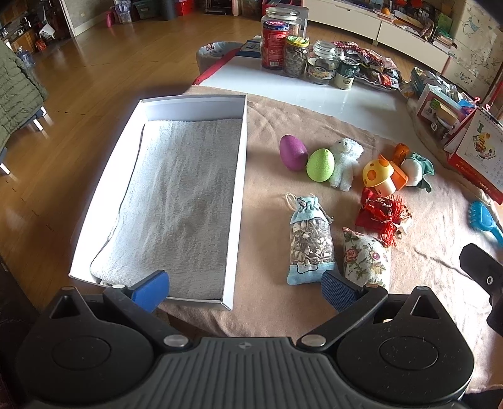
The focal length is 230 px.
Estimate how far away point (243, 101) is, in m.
0.365
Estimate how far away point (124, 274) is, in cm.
28.3
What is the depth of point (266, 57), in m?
0.592
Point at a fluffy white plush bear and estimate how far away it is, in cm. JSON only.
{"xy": [346, 151], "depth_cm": 40.7}
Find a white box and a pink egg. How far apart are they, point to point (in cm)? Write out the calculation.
White box: at (180, 107), depth: about 38.3 cm
Pink egg: at (294, 155), depth: about 39.6 cm
Gap in the image plane: about 22.4 cm
Depth gap = 39.6 - 38.3 = 1.3 cm
Straight-line distance = sqrt(gap in the image plane^2 + depth gap^2) = sqrt(22.4^2 + 1.3^2) = 22.4 cm
